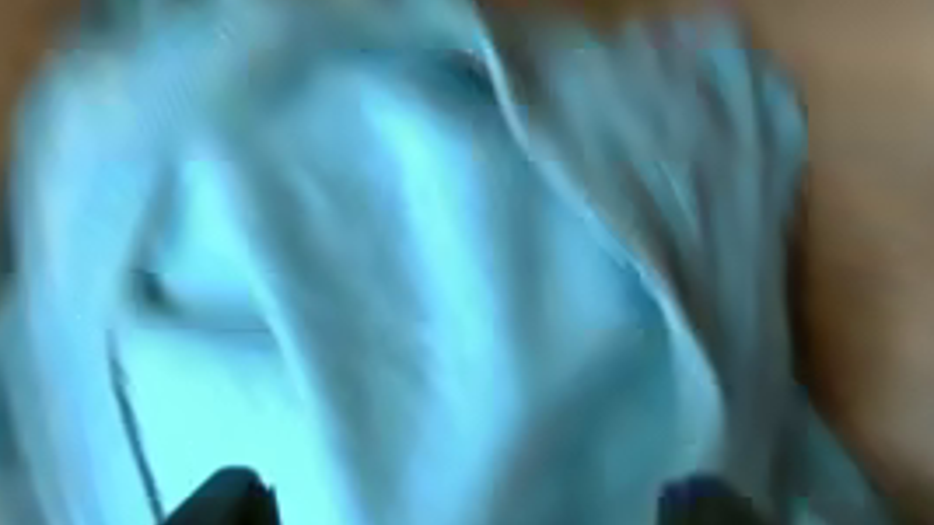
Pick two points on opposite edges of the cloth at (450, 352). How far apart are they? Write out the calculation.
True size ≈ 16.1 cm
Endpoints: (4, 217), (864, 479)
Size in the image = √((864 − 4)² + (479 − 217)²) = 899 px
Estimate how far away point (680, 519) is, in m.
0.088
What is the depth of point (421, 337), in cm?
16.7
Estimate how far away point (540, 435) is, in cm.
16.2
